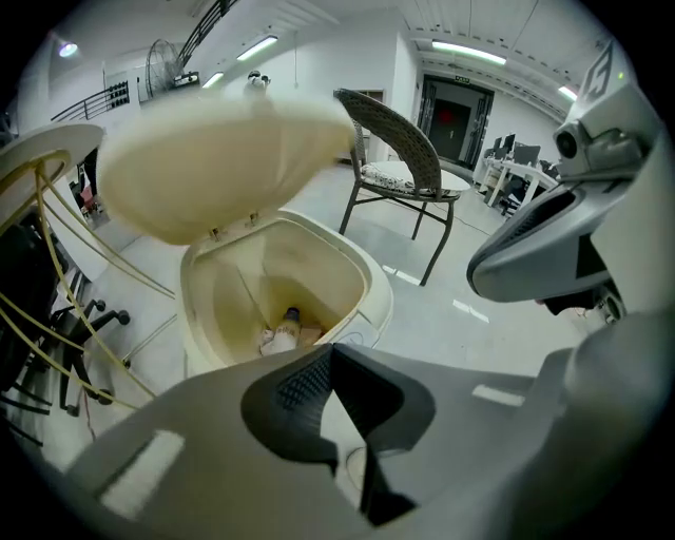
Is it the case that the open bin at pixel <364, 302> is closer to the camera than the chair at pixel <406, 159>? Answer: Yep
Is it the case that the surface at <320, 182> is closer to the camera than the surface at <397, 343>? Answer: Nope
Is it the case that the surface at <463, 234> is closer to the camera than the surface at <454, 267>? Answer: Nope
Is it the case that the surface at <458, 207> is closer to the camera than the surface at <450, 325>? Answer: Nope
